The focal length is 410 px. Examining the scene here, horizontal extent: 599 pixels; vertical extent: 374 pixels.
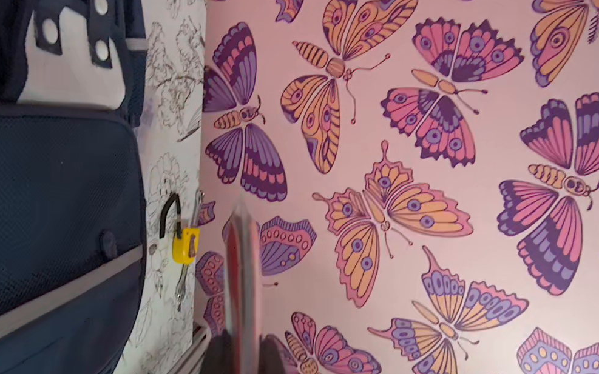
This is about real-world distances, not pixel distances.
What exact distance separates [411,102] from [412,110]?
0.013 metres

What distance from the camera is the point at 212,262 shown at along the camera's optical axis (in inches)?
31.71

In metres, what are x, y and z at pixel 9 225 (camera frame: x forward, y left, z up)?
(0.197, 0.151, -0.019)

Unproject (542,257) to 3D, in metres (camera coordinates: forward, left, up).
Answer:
(0.736, -0.379, -0.098)

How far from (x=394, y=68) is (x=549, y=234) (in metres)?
0.348

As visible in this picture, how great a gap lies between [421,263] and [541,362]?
22.0cm

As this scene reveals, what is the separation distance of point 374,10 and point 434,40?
4.54 inches

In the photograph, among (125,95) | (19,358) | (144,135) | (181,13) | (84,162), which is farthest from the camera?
(181,13)

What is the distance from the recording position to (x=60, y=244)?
234 mm

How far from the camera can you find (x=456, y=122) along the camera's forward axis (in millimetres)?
729

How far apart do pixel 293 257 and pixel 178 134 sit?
31.0 centimetres

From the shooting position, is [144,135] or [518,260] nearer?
[144,135]

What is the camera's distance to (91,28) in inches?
10.60

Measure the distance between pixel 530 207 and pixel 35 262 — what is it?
2.383ft

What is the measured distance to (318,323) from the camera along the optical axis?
2.596 feet

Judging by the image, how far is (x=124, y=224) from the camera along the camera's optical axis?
0.980 ft

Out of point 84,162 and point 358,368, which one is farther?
point 358,368

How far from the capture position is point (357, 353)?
786 mm

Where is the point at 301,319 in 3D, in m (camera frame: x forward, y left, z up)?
(0.795, 0.005, -0.223)

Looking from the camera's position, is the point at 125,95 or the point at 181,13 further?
the point at 181,13

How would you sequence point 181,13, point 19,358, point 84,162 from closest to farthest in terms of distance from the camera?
point 19,358
point 84,162
point 181,13

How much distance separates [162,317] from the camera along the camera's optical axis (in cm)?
62.1

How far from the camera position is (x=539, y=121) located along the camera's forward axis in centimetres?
71.5
